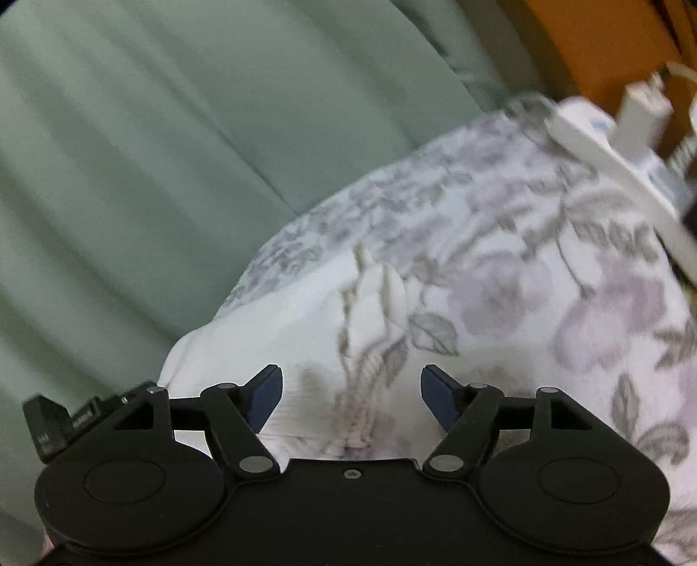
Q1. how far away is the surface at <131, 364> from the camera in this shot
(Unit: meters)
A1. 0.540 meters from the camera.

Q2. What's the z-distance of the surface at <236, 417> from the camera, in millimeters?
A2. Looks like 73 millimeters.

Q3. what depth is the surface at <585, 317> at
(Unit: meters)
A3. About 0.136 meters from the camera.

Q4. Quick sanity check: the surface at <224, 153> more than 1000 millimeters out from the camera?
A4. Nope

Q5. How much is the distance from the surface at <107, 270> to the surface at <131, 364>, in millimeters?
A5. Around 201 millimeters, point to point.

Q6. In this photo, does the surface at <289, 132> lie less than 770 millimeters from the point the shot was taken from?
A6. Yep

